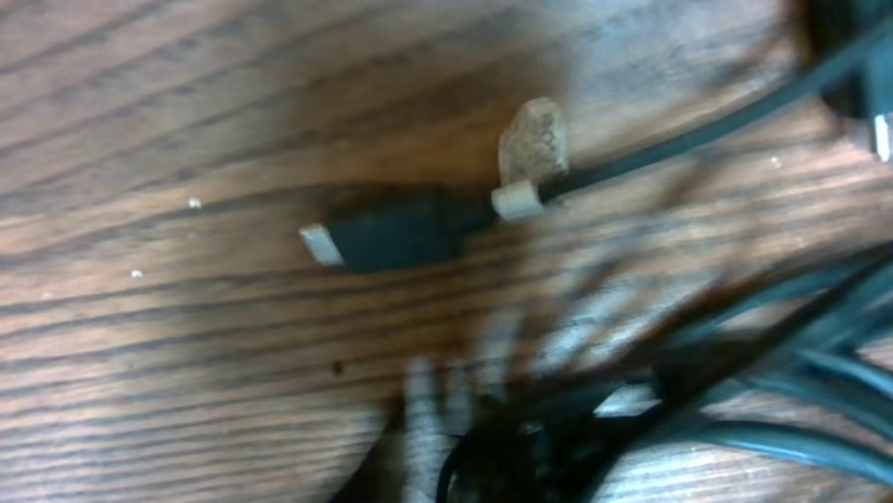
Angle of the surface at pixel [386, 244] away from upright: 80°
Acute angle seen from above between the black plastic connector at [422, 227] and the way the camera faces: 75°
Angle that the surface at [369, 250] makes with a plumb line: 80°
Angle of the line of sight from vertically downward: 21°
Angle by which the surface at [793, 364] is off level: 5°
